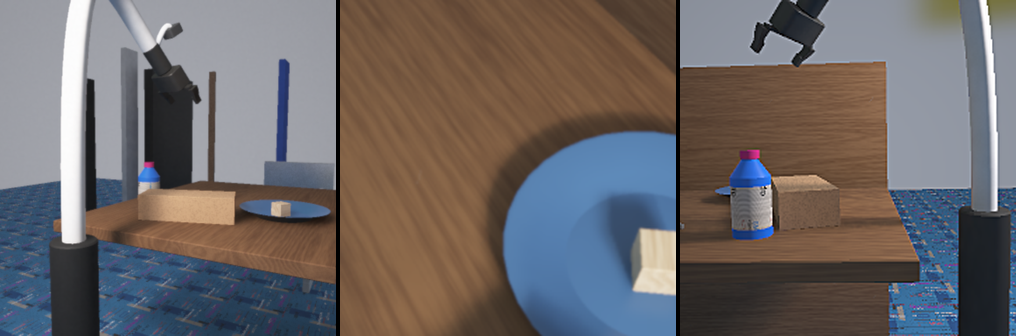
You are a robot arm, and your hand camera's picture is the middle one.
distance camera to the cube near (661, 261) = 495 mm.
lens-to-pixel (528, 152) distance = 601 mm.
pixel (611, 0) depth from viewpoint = 960 mm.
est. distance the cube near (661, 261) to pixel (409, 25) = 368 mm.
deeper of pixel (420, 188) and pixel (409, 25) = Pixel (409, 25).
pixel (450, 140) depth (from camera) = 606 mm.
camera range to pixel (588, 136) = 615 mm.
